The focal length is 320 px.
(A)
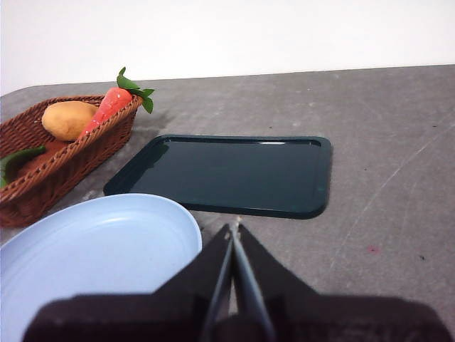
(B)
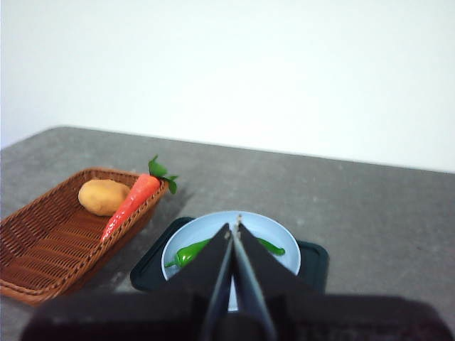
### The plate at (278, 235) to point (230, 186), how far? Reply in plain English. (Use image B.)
The 3D distance between the plate at (278, 235) and point (230, 186) comes to 209 mm.

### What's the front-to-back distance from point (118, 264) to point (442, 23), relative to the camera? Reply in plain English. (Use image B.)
The depth gap between point (118, 264) and the farther point (442, 23) is 105 mm.

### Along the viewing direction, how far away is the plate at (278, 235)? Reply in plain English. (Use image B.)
The estimated depth of the plate at (278, 235) from the camera is 502 mm.

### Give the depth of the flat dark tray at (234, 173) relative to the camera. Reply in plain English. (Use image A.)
Looking through the camera, the flat dark tray at (234, 173) is about 394 mm away.

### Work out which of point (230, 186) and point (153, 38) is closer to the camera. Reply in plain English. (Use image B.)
Comparing point (230, 186) and point (153, 38), the smaller distance from the camera belongs to point (230, 186).

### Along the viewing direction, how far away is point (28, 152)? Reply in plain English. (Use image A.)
The camera is separated from point (28, 152) by 467 mm.

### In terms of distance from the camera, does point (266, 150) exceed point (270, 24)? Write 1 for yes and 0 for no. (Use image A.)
0

